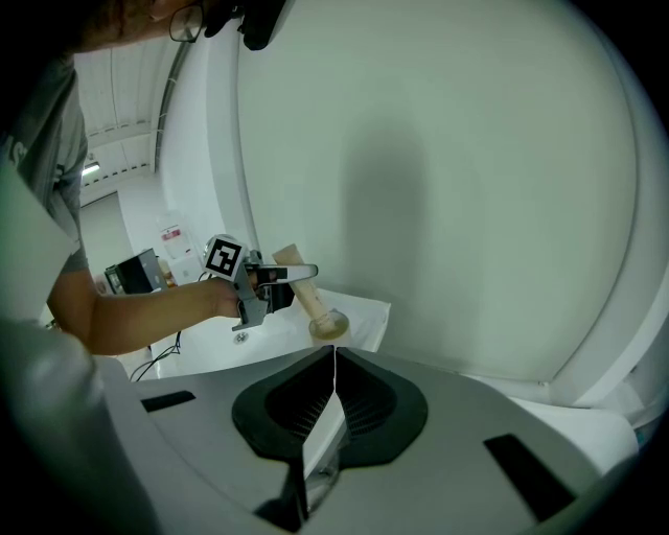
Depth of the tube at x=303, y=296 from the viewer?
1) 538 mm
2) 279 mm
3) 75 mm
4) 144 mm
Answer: 2
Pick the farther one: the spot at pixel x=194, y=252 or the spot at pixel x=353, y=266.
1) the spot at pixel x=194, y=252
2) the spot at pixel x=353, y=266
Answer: 1
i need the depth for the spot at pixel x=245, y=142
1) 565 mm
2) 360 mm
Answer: 1
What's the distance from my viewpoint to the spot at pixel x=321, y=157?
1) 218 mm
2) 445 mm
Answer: 2
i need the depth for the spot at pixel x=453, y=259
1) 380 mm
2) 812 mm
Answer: 1
